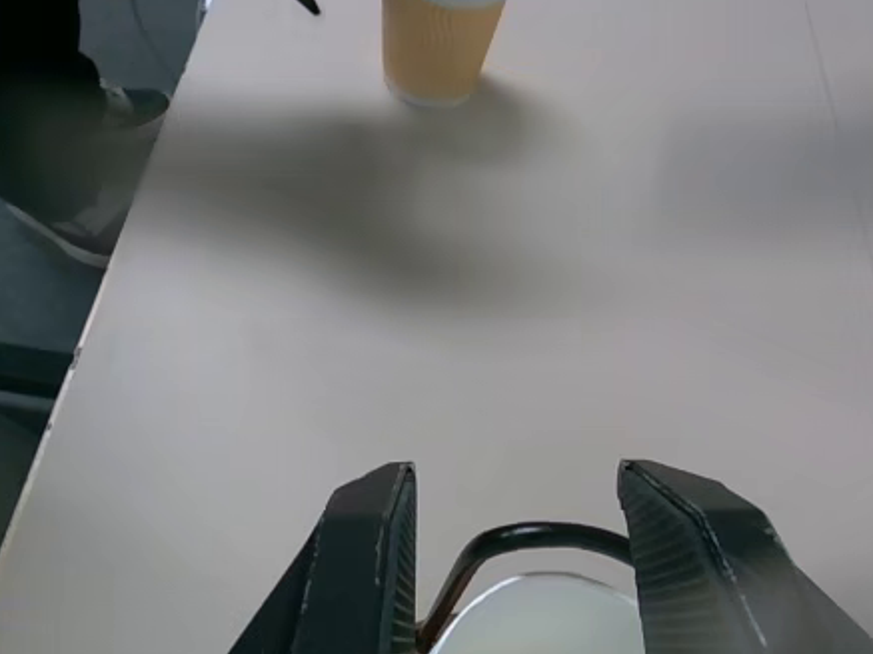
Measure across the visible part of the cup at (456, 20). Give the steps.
True size ≈ 5.8 cm
Edge pixels: (384, 20), (498, 20)
Apparent size = 498 - 384 = 114 px
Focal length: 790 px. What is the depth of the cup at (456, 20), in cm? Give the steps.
Distance from the camera = focal length · true size / apparent size = 790 · 5.8 / 114 = 40.2 cm
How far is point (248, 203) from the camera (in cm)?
37.3
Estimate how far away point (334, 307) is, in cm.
35.1
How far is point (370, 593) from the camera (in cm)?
7.0
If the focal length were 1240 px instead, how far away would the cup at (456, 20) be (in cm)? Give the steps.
Distance from the camera = focal length · true size / apparent size = 1240 · 5.8 / 114 = 63.1 cm
